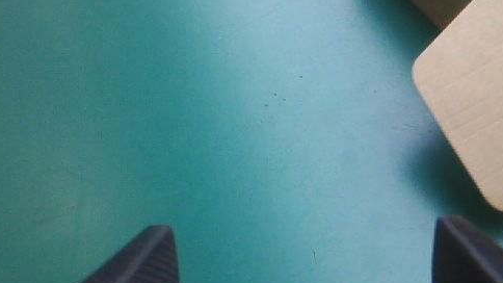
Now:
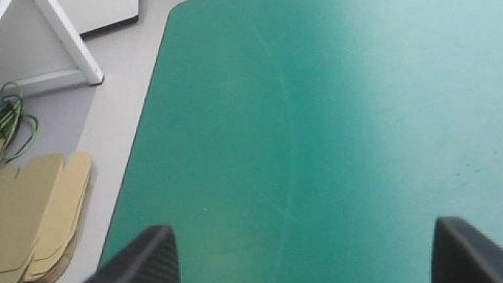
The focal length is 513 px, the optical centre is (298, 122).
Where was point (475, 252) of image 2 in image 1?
on the gripper
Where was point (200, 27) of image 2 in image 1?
out of view
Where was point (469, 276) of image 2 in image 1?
on the gripper
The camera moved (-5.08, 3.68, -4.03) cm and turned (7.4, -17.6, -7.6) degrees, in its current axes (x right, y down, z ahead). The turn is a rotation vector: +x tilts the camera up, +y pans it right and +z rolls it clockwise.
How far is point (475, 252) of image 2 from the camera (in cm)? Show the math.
Match in image 1: it moves with the camera, so can't triangulate
Estimated depth ≈ 9.6 cm
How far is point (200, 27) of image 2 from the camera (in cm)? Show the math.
Match in image 1: out of view, so can't triangulate
Estimated depth ≈ 76.4 cm
